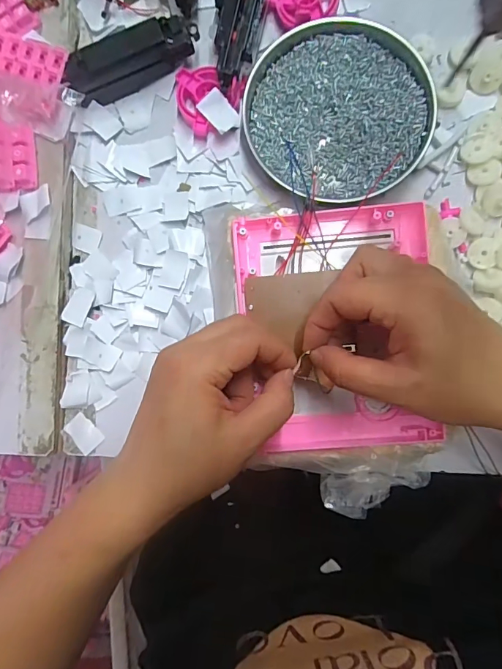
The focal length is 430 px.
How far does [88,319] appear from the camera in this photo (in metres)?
0.337

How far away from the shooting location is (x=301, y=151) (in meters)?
0.329

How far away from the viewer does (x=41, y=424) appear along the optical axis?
0.329m

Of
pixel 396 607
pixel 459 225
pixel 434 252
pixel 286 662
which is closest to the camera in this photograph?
pixel 286 662

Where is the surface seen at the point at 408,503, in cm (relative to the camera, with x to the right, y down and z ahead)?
(14.1, 15.1, 38.1)

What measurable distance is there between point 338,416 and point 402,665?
0.142 meters

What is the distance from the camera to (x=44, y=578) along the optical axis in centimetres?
24.0

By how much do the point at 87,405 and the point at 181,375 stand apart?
6.05 inches

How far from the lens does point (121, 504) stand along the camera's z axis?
22.8 centimetres

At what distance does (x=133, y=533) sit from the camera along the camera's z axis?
0.749ft

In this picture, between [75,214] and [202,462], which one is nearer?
[202,462]

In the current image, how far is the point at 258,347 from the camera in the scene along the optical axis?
245mm

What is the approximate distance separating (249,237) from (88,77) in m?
0.169

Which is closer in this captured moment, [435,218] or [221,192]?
[435,218]

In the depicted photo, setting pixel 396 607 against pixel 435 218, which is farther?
pixel 396 607

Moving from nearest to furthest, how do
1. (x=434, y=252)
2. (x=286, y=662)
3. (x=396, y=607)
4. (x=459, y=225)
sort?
1. (x=286, y=662)
2. (x=434, y=252)
3. (x=459, y=225)
4. (x=396, y=607)

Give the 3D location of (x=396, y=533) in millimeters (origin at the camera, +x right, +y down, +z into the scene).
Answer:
(130, 178, 380)

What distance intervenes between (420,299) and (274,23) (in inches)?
10.69

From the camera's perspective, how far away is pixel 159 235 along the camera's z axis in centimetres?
33.5

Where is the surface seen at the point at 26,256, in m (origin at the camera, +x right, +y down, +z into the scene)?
(-0.176, -0.061, 0.333)

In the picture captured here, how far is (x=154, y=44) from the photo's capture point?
1.025 feet

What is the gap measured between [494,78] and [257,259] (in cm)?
22.5

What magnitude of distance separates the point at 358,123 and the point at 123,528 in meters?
0.318
